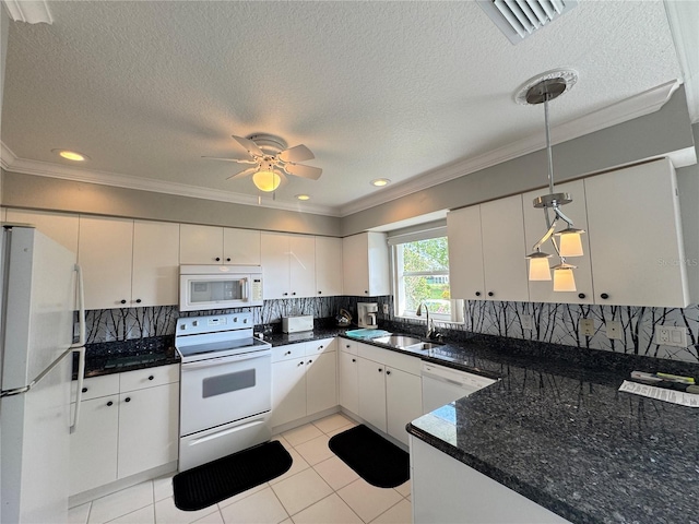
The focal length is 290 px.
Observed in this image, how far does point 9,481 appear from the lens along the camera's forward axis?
2.85 feet

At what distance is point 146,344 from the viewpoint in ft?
8.73

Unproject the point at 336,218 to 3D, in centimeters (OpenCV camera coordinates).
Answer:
(-17, -58, 386)

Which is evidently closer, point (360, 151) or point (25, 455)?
point (25, 455)

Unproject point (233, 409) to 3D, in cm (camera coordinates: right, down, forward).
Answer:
(-103, 131, 253)

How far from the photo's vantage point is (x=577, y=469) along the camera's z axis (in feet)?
2.80

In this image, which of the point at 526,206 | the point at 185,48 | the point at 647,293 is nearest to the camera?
the point at 185,48

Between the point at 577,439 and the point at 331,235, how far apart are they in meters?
3.12

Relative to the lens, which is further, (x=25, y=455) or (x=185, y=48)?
(x=185, y=48)

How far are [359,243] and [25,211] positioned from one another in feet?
9.70

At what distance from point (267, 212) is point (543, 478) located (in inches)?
123

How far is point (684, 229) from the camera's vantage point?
159cm

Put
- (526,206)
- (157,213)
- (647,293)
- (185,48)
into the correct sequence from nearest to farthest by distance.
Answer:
(185,48) < (647,293) < (526,206) < (157,213)

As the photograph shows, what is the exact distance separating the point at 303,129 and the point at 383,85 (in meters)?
0.59

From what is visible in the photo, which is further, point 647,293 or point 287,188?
point 287,188

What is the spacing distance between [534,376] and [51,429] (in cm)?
242

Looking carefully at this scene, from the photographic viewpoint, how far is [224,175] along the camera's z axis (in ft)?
8.25

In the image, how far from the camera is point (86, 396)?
78.0 inches

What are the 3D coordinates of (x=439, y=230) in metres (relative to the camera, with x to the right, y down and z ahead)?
(0.96, -0.33, 3.05)

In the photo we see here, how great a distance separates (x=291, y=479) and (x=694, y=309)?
2800 mm

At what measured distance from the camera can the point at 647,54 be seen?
3.97 feet

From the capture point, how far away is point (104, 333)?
8.31ft

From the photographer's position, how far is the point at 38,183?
219 cm
